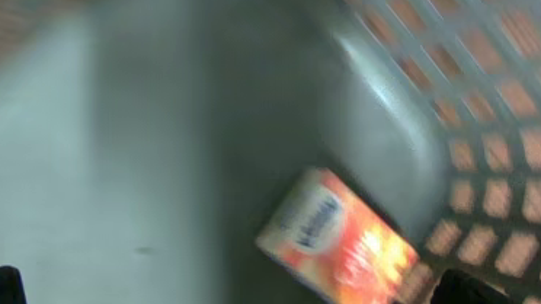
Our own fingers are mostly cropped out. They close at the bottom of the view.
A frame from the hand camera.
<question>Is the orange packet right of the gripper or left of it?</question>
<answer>right</answer>
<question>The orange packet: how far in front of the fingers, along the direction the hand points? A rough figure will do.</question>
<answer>around 124 millimetres</answer>
